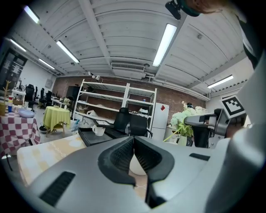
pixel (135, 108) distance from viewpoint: 255.1 cm
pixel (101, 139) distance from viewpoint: 35.8 cm
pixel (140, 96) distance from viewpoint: 267.7 cm
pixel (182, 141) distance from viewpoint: 30.1 cm
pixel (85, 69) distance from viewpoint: 282.0 cm
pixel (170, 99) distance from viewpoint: 272.4 cm
